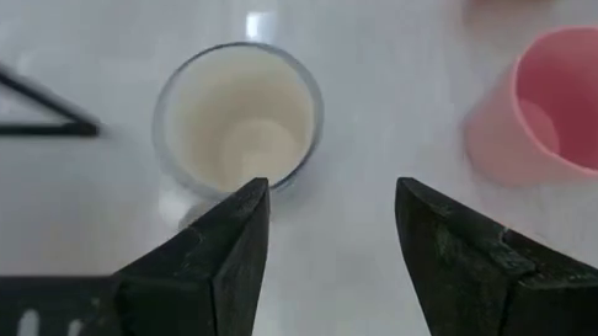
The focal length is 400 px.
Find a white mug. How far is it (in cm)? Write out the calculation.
Position in the image: (238, 118)
Opposite edges: (156, 152), (319, 90)
Span in pixels = √((319 - 156)² + (152 - 90)²) = 174 px
Real span ≈ 8.8 cm
Distance = focal length × real span / span in pixels = 400 × 8.8 / 174 = 20.2 cm
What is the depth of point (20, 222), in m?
0.296
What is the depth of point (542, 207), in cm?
29.3
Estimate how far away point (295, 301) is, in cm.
27.8
